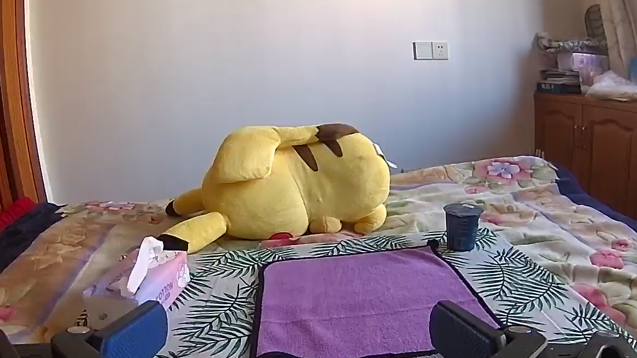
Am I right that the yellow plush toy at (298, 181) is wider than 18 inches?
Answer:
Nope
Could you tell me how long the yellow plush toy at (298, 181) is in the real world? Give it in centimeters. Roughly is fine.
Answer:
37
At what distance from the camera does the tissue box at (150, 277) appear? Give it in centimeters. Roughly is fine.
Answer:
48
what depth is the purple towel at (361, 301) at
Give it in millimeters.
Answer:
494
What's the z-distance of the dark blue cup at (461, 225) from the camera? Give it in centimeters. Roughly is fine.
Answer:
61
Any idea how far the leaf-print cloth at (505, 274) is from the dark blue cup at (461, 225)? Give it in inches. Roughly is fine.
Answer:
4
